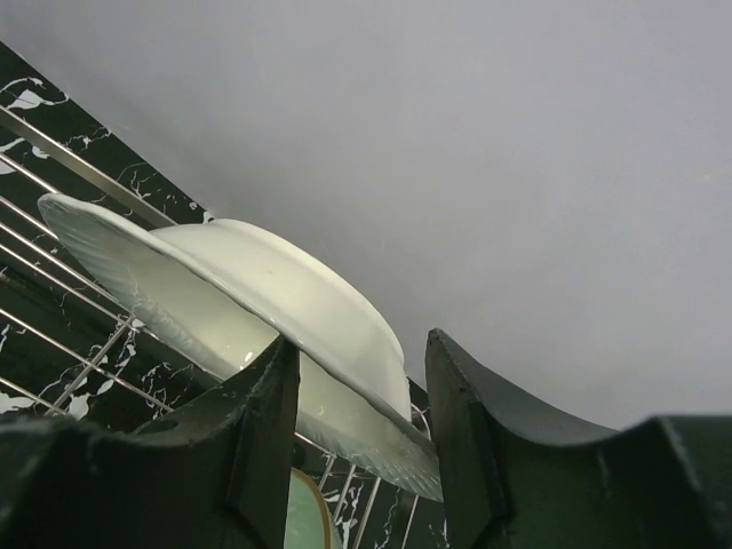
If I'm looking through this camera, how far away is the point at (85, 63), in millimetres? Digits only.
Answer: 321
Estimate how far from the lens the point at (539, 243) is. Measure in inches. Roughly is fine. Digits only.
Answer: 10
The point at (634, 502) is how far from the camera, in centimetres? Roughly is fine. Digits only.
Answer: 4
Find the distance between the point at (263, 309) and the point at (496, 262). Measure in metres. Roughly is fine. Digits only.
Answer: 0.21
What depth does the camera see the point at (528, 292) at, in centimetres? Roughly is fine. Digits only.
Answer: 30
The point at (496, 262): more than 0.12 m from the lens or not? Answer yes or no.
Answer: yes
